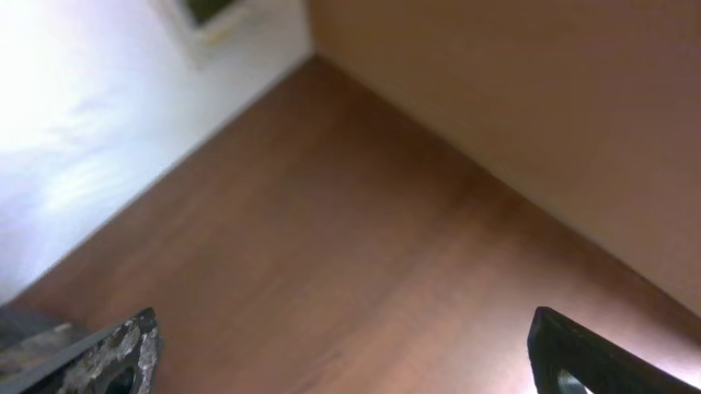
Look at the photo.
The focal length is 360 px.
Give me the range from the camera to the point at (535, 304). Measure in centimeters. The camera is 51.4 cm from the point at (535, 304).
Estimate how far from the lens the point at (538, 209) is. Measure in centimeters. Its depth is about 57.4 cm.
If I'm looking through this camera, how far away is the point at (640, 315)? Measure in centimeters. Estimated at 50.4 cm.
